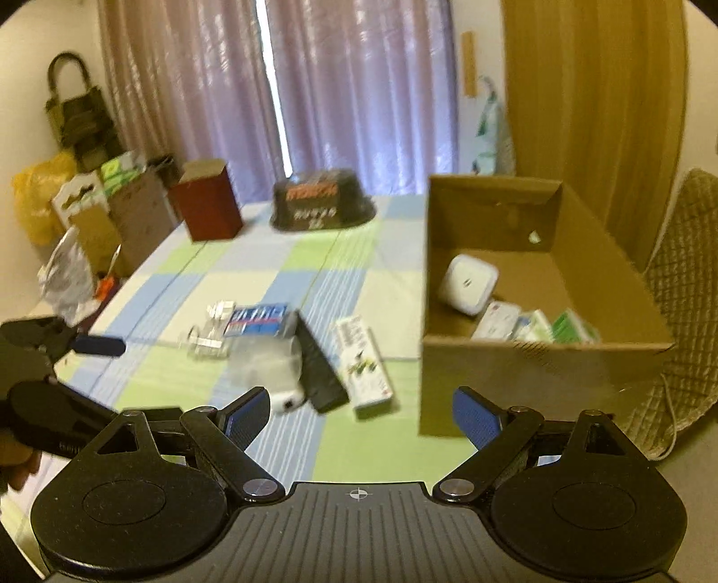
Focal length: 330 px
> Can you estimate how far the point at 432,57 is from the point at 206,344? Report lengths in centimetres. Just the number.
135.4
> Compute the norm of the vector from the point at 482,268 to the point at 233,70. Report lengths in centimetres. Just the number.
149.5
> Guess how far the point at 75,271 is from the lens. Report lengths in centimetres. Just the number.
91.0
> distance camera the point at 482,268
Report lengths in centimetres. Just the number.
38.3
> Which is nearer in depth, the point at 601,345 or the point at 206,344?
point at 601,345
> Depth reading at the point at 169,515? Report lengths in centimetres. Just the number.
4.1
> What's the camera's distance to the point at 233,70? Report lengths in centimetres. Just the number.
117.1
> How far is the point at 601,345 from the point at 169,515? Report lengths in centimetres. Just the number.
24.3
